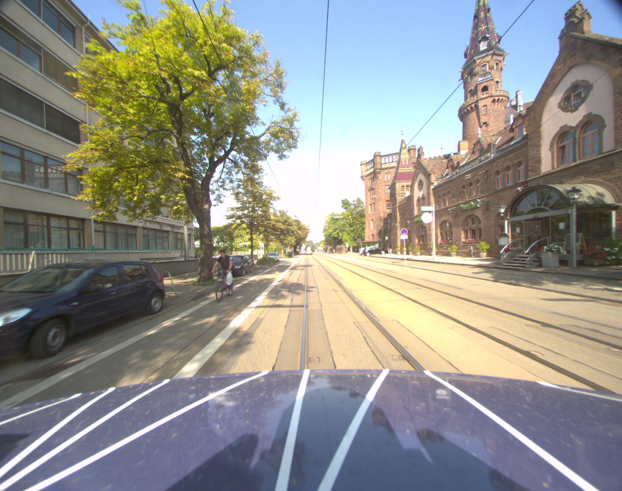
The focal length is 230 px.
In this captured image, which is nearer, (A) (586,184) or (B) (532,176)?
(A) (586,184)

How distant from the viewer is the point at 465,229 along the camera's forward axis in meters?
22.4

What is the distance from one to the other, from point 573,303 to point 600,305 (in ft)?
1.69

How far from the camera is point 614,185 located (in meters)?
11.2

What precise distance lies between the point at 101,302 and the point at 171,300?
3.72m

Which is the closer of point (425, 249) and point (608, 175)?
point (608, 175)

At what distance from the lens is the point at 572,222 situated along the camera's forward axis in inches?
436

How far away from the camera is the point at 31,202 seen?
15155 millimetres

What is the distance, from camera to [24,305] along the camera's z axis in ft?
12.5

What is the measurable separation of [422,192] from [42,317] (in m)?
32.8

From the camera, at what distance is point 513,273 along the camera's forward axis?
1220 cm

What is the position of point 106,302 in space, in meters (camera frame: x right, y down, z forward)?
(-4.30, 1.20, 4.81)

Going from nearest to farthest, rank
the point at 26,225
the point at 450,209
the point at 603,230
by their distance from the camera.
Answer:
the point at 603,230, the point at 26,225, the point at 450,209

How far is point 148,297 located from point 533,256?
19.2 meters

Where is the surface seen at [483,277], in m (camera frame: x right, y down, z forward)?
(8.75, 1.64, 11.92)

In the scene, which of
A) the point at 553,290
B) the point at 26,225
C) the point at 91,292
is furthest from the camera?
the point at 26,225

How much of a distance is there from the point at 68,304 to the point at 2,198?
1742cm

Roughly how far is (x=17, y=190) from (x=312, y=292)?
65.2ft

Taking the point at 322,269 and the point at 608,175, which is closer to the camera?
the point at 608,175

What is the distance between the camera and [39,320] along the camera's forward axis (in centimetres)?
360

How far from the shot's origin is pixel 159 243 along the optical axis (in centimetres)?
2918

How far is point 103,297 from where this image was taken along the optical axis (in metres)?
4.76

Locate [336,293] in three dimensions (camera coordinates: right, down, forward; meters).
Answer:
(0.95, 1.82, 8.75)
